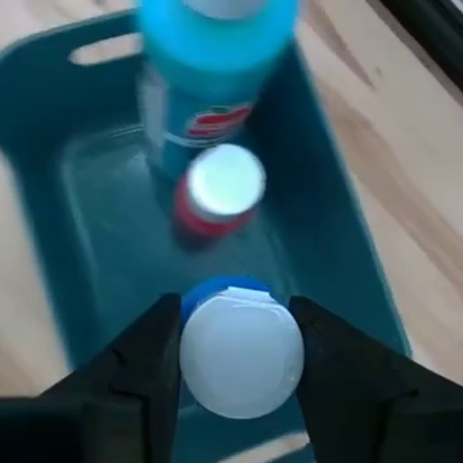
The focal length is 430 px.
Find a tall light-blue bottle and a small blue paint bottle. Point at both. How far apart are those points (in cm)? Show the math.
Tall light-blue bottle: at (210, 66), depth ≈ 12.2 cm
Small blue paint bottle: at (239, 355), depth ≈ 8.5 cm
Gap across the image ≈ 7.3 cm
Depth gap = 12.2 - 8.5 = 3.7 cm
Distance = √(gap across the image² + depth gap²) = √(7.3² + 3.7²) = 8.2 cm
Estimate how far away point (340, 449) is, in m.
0.074
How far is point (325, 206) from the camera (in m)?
0.203
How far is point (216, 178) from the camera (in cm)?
15.4
